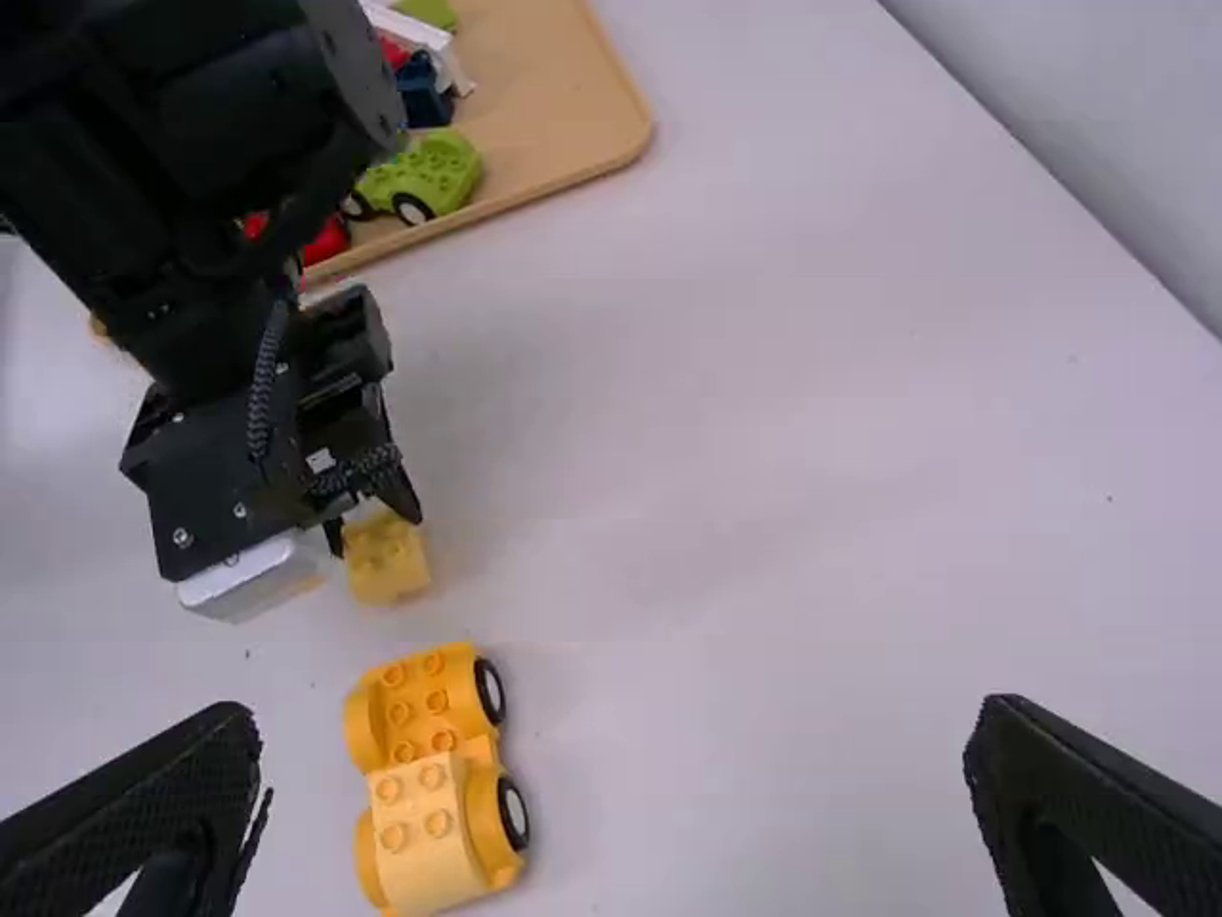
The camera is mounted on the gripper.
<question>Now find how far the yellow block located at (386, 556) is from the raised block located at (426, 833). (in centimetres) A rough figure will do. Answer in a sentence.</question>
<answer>distance from the raised block located at (426, 833) to the yellow block located at (386, 556) is roughly 12 cm</answer>
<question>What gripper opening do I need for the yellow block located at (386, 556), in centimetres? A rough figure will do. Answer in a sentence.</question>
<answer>The true width of the yellow block located at (386, 556) is 4 cm.</answer>
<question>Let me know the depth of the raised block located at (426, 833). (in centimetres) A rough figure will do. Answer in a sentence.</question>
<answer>The raised block located at (426, 833) appears at a camera distance of 26 cm.</answer>
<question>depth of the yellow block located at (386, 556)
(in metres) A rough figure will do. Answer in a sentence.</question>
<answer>The yellow block located at (386, 556) lies at roughly 0.33 m from the camera.</answer>
